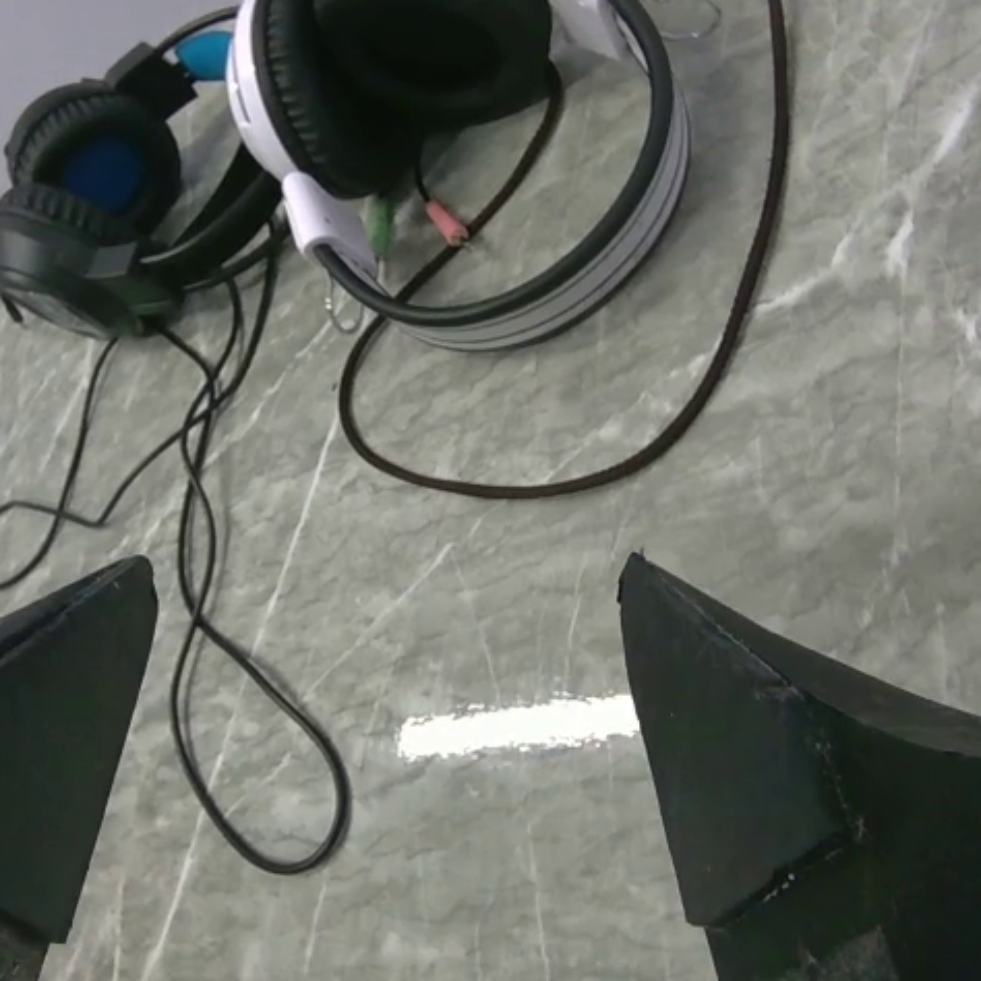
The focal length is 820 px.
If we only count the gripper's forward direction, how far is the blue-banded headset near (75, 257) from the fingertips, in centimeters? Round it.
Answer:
About 28cm.
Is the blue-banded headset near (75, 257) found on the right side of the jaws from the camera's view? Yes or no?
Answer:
No.
